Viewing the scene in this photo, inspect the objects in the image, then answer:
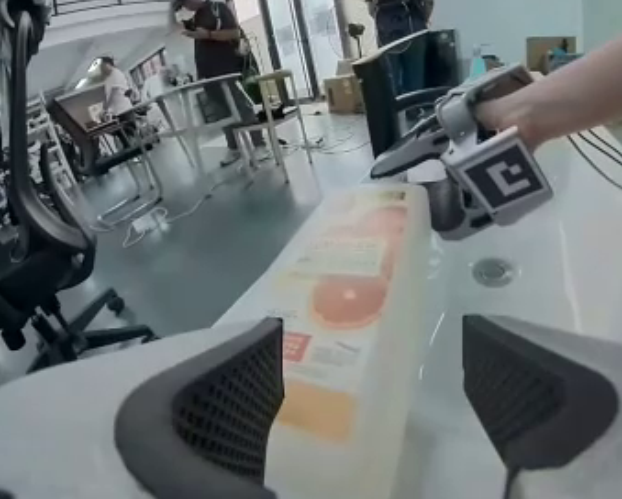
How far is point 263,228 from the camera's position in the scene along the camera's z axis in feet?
4.57

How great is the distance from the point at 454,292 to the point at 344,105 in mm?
3676

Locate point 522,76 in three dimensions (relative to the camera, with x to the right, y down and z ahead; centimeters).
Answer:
(18.9, -15.3, 17.0)

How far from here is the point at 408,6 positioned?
155.9 centimetres

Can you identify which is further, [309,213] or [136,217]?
[136,217]

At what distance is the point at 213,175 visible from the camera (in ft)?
7.61

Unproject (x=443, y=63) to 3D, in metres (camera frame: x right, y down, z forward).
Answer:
(1.380, -2.008, 2.312)

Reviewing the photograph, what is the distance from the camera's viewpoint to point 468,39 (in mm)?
2253

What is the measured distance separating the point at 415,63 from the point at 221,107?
1.73 metres

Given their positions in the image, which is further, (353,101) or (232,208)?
(353,101)

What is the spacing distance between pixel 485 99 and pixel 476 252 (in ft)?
0.84

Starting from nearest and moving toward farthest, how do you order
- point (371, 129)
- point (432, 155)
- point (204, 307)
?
point (432, 155)
point (371, 129)
point (204, 307)

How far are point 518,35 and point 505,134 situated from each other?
3536 millimetres

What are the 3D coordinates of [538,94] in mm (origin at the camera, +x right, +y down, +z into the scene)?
(177, -117, 147)

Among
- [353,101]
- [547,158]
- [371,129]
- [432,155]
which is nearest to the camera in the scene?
[432,155]

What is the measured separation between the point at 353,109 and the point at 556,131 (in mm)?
3689

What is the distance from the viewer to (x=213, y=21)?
171.5cm

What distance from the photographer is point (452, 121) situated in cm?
19.8

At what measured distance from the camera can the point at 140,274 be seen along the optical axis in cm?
134.4

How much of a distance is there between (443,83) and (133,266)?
10.646ft

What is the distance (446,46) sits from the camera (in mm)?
2166

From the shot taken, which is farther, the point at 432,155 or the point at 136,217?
the point at 136,217

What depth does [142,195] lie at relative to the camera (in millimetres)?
2396
